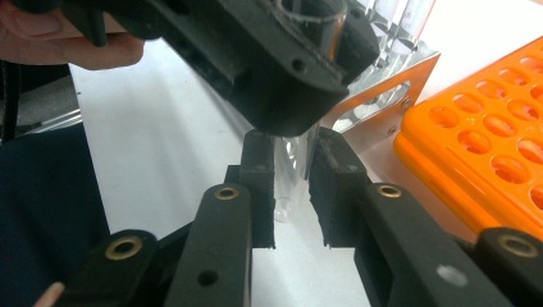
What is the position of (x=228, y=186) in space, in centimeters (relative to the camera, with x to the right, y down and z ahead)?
(-1.2, 0.9, 7.6)

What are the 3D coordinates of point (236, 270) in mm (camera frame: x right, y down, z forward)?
(-6, 21, 50)

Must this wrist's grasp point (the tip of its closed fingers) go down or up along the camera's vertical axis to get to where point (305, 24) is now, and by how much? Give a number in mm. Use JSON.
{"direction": "up", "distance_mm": 37}

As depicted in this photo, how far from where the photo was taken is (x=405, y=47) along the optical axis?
0.570ft

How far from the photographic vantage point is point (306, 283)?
0.168 meters

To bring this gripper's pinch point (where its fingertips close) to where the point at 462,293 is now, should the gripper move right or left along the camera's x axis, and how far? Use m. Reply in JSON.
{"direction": "right", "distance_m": 0.022}

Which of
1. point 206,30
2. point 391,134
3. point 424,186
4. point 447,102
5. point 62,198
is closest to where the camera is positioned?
point 206,30

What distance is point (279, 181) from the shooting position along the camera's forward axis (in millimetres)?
99

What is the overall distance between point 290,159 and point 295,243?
108 millimetres

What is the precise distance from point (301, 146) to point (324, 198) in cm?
1.8

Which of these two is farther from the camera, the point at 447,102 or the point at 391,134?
the point at 391,134

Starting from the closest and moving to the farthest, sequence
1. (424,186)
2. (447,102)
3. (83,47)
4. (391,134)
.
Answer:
(83,47)
(447,102)
(424,186)
(391,134)

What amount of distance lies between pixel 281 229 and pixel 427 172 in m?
0.103

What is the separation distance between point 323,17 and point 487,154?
0.145 meters

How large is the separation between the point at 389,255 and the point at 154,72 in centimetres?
29.4

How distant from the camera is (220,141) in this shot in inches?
9.22

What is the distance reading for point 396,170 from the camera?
20.9 cm

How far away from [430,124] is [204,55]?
0.508 ft

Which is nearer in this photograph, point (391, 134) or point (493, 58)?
point (391, 134)

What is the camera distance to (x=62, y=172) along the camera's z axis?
27.6 centimetres

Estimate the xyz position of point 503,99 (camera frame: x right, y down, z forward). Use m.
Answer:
(0.151, -0.035, 0.179)

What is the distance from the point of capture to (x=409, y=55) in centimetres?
17.2

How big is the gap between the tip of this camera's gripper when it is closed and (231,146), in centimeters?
12.5

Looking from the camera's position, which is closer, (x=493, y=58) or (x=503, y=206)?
(x=503, y=206)

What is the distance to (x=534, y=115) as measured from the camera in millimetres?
171

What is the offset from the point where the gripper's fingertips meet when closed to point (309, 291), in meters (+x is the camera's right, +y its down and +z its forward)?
(0.014, 0.076, 0.053)

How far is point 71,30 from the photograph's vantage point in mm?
111
